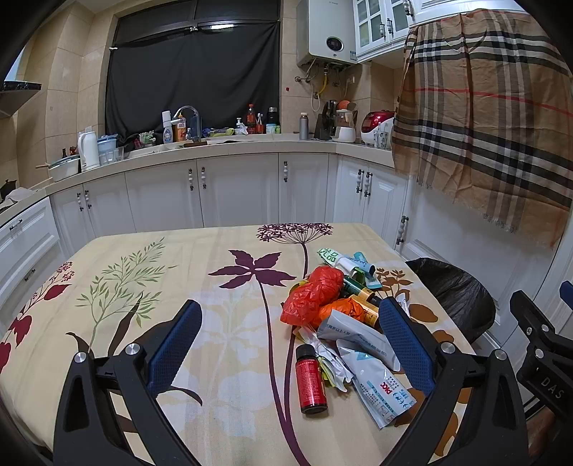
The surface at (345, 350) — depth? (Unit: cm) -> 18.7 cm
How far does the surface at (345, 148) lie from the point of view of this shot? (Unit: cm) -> 107.0 cm
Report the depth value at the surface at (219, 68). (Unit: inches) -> 49.8 in
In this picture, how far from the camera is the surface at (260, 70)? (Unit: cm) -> 133.9 cm
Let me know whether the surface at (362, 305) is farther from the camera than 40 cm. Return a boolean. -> false
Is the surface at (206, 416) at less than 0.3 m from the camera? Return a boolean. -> true
